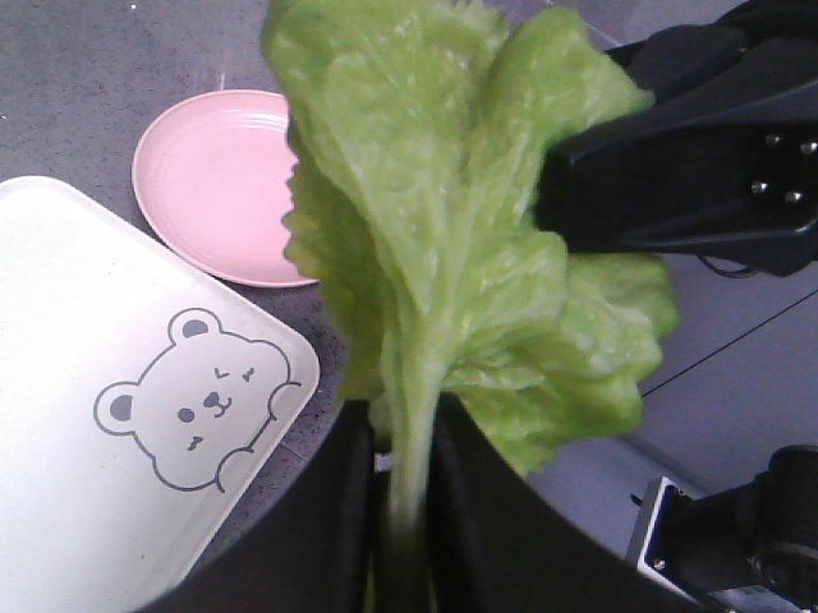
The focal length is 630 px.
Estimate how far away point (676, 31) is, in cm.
16.8
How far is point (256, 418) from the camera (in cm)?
42.1
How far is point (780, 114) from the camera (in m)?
0.14
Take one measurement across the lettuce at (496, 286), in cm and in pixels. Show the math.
Physical span ≈ 8.0 cm
Edges: (326, 307), (664, 267)
Span in pixels = √((664 - 326)² + (307 - 267)²) = 340 px
